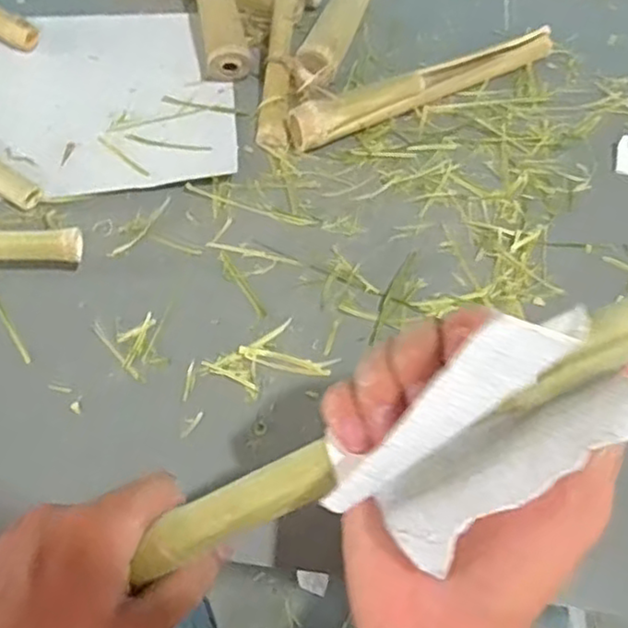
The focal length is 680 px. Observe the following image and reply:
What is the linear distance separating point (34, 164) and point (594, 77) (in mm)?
479

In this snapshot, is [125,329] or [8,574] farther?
[125,329]

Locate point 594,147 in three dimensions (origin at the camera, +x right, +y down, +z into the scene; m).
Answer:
(0.226, -0.135, 0.548)

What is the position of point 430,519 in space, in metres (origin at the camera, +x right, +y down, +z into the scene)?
(0.040, 0.071, 0.237)

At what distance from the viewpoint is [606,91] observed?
1.936ft

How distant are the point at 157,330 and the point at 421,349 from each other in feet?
0.735

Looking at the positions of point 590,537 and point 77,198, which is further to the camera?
point 77,198

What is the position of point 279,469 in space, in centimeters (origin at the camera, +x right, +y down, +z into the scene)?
(-1.4, 6.2, 27.3)

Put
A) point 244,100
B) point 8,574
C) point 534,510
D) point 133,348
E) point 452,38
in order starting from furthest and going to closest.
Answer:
point 452,38 → point 244,100 → point 133,348 → point 8,574 → point 534,510

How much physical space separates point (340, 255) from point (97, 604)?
0.273 meters

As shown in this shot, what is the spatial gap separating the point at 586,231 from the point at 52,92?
17.20 inches

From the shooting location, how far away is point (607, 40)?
64.1cm

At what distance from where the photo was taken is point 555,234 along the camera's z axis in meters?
0.491

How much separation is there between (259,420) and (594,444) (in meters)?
0.210

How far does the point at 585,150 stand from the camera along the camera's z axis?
545 mm

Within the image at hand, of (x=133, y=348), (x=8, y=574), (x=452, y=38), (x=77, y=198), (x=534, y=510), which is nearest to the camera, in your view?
(x=534, y=510)

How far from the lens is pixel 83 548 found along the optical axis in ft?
0.873

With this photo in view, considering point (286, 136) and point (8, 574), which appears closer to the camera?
point (8, 574)

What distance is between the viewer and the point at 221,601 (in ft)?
3.482

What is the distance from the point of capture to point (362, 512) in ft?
0.876

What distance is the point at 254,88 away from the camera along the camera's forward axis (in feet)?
1.871

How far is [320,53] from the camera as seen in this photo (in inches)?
21.46

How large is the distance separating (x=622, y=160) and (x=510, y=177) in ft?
0.313
